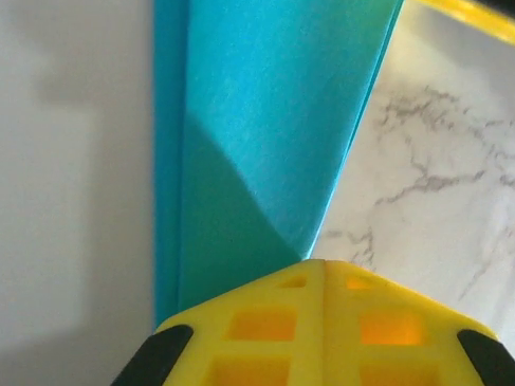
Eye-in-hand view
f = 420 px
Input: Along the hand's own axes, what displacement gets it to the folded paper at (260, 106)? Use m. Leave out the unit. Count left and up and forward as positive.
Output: [0.013, 0.041, 0.007]
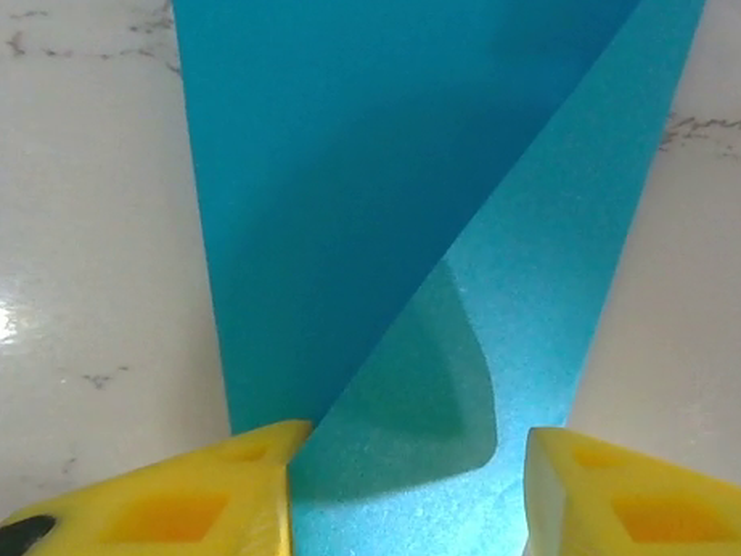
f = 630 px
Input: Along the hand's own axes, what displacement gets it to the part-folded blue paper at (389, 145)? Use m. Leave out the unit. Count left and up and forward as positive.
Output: [0.006, 0.041, 0.022]
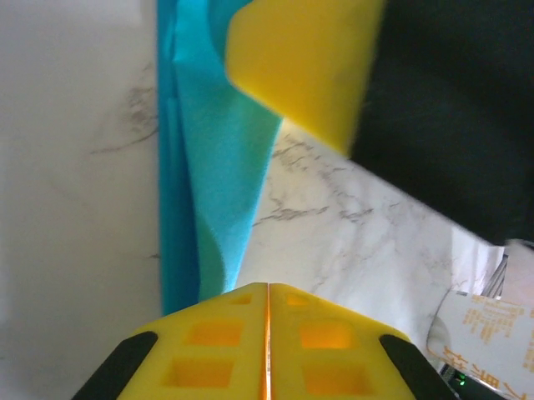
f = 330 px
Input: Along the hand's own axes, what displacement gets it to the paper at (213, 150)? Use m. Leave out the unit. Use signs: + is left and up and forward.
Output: [0.015, 0.042, 0.010]
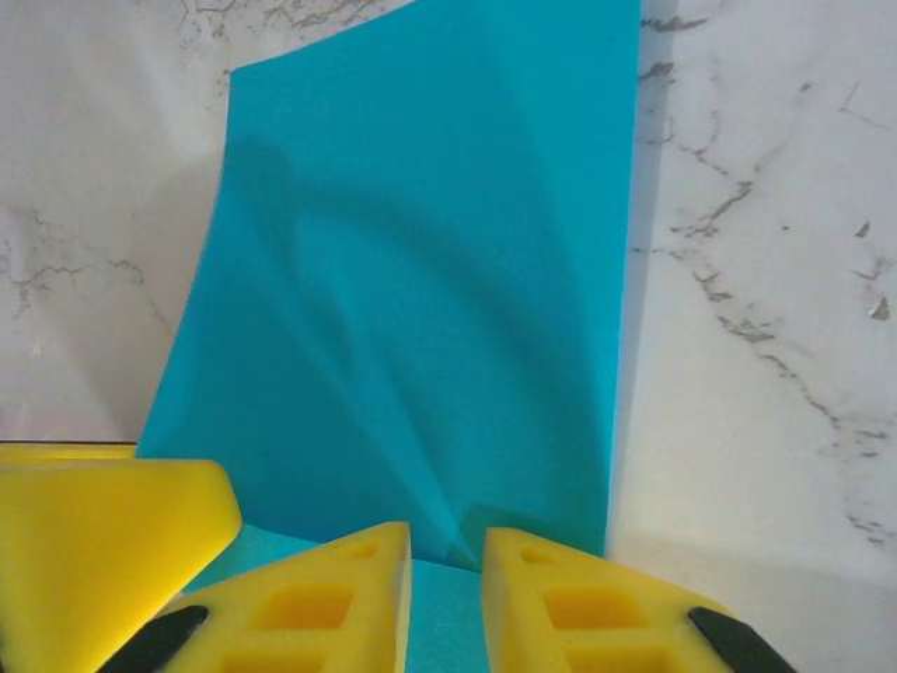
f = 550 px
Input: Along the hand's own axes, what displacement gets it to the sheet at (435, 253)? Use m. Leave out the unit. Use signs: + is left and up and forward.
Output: [0.003, 0.044, 0.028]
